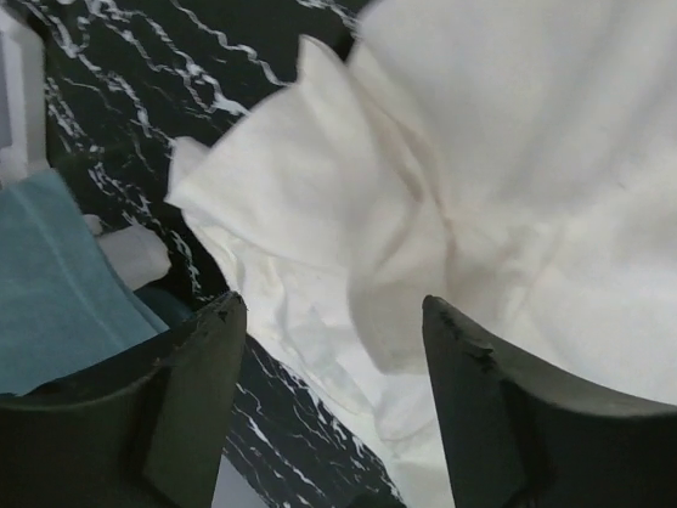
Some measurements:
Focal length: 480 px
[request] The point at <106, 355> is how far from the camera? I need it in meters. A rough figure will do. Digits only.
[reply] 0.30
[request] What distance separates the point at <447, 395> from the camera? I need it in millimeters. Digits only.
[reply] 123
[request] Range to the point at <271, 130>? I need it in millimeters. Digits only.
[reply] 229
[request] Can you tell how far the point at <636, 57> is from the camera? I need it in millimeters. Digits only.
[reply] 149
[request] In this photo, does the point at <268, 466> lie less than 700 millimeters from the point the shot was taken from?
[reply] Yes.
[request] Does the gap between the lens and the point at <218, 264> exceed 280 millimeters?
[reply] Yes.
